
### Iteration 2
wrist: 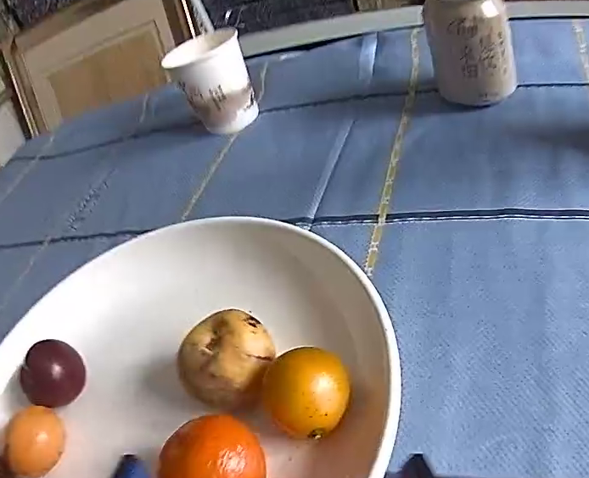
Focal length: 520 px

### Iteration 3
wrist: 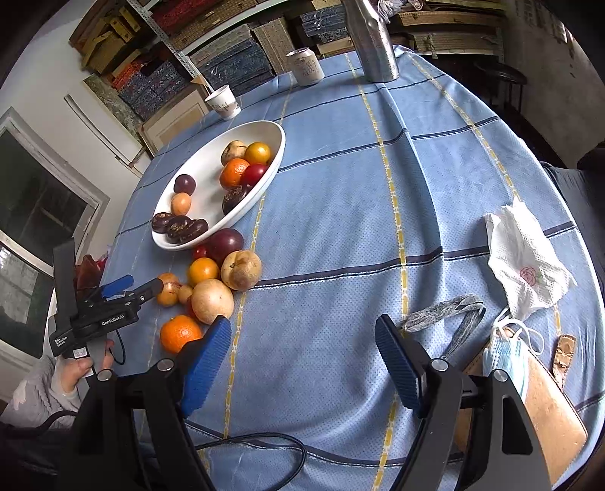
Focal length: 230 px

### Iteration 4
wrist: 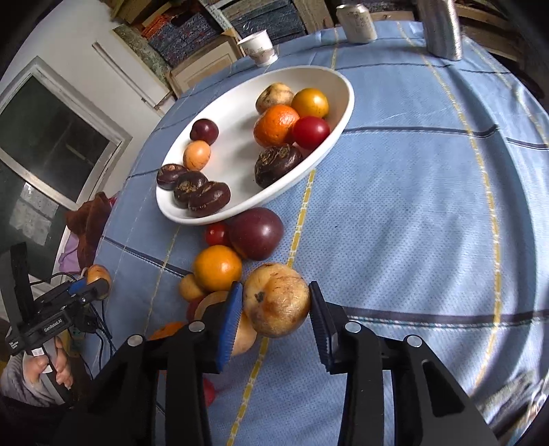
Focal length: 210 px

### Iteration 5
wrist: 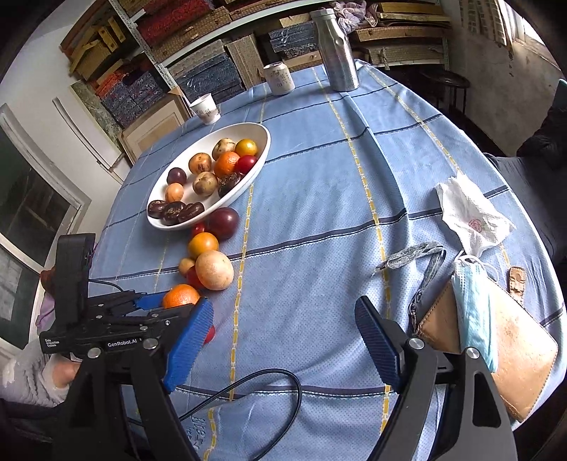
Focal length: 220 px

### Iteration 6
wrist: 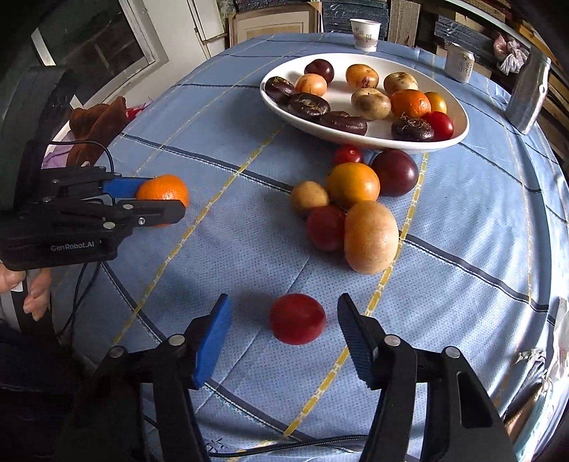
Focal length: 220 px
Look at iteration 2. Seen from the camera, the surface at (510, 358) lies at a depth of 22.4 cm.
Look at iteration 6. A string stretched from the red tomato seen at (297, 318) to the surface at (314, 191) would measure 8.8 cm.
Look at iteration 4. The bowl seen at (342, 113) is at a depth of 14.7 cm.
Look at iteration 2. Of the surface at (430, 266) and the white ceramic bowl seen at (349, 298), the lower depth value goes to the white ceramic bowl seen at (349, 298).
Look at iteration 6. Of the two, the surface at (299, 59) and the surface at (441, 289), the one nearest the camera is the surface at (441, 289).
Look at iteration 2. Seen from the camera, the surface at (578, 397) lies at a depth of 19.8 cm.
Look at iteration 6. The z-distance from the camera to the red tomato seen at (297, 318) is 11.3 cm.
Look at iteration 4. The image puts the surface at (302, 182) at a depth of 18.2 cm.
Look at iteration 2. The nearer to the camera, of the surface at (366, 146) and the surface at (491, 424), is the surface at (491, 424).
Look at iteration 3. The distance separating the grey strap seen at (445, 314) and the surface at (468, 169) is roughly 16.2 cm.
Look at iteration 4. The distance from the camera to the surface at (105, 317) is 26.5 cm.
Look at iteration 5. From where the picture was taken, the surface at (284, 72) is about 42.9 cm away.
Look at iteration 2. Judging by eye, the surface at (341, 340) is 23.9 cm from the camera.
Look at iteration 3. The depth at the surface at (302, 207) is 25.6 cm.
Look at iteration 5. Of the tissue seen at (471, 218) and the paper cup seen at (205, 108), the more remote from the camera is the paper cup.
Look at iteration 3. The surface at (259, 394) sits 17.9 cm from the camera.
